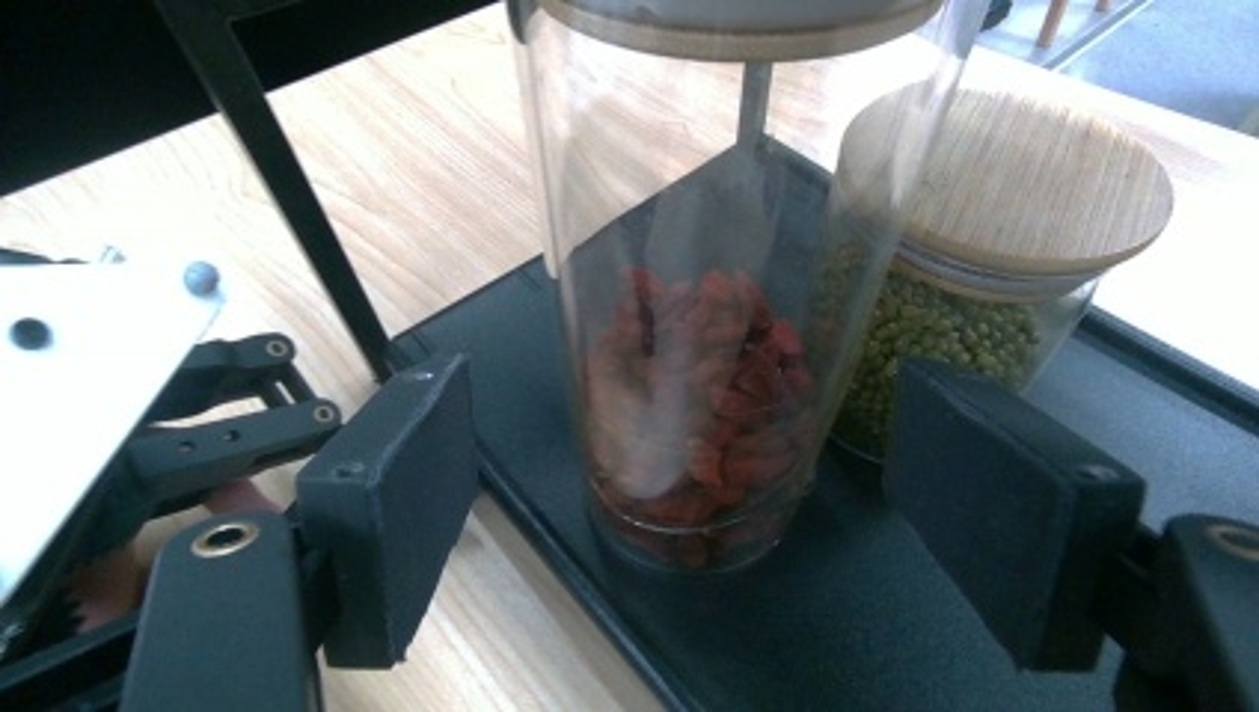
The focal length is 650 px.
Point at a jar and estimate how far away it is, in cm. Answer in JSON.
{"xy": [1043, 197], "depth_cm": 13.7}
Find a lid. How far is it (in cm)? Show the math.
Position in the image: (728, 31)
Opposite edges: (580, 31), (910, 31)
Apparent span = 910 - 580 = 330 px
Real span ≈ 3.6 cm
Distance from the camera = focal length × real span / apparent span = 650 × 3.6 / 330 = 7.1 cm
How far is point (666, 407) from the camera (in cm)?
12.2
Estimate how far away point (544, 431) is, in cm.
20.6
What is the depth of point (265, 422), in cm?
16.5
